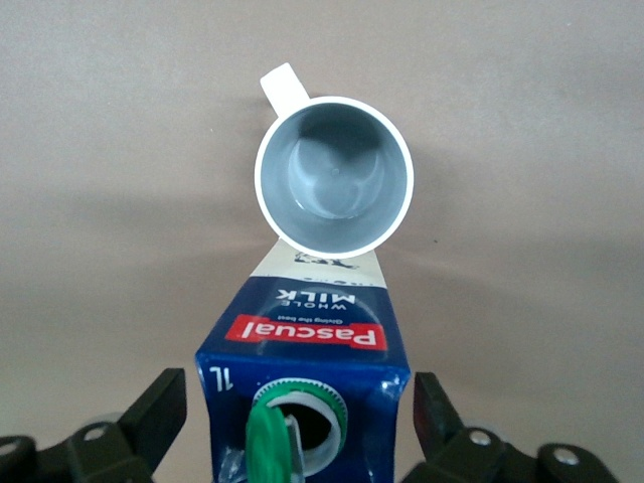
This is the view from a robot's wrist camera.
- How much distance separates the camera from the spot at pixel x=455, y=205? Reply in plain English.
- The spot at pixel x=455, y=205 is at a depth of 29.4 centimeters.
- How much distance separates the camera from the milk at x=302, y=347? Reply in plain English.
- The milk at x=302, y=347 is at a depth of 13.1 centimeters.
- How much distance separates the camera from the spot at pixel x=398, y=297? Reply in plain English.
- The spot at pixel x=398, y=297 is at a depth of 31.3 centimeters.
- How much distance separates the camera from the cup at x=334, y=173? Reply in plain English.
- The cup at x=334, y=173 is at a depth of 29.1 centimeters.
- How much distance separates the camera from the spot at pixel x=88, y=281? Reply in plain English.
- The spot at pixel x=88, y=281 is at a depth of 32.2 centimeters.
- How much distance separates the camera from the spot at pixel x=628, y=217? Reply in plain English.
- The spot at pixel x=628, y=217 is at a depth of 29.1 centimeters.
